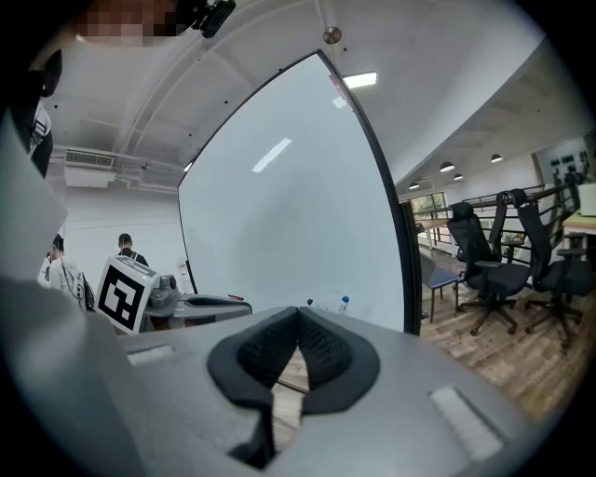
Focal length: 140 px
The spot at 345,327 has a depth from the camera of 70 mm.
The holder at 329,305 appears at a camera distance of 363 mm.
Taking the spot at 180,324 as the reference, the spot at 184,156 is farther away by 2370 mm.
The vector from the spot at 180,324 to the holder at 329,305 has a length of 341 mm.
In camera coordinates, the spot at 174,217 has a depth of 2839 mm.
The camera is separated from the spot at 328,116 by 287 mm.
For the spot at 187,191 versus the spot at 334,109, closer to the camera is the spot at 334,109.
